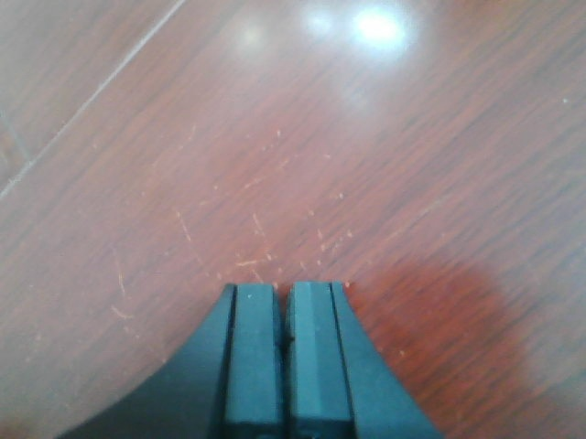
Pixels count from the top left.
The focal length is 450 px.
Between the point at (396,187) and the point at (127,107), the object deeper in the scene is the point at (127,107).
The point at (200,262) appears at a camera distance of 14.3 centimetres.
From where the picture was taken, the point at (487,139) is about 12.4 centimetres away.
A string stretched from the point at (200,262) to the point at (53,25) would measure 11.4 centimetres.
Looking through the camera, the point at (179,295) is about 14.3 centimetres away.
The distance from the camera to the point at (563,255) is 11.3 centimetres.
